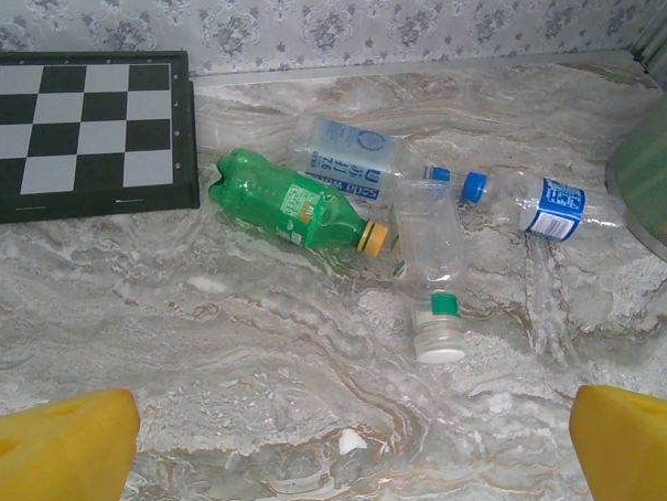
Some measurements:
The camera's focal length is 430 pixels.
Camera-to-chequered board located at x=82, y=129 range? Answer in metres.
0.403 metres
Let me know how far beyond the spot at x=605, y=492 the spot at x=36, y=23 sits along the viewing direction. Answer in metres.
0.361 metres
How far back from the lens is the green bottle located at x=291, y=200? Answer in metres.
0.371 metres
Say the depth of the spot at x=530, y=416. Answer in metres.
0.361 metres
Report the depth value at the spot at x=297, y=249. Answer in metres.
0.414 metres
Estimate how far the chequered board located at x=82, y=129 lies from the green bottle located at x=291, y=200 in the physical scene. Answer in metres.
0.211 metres
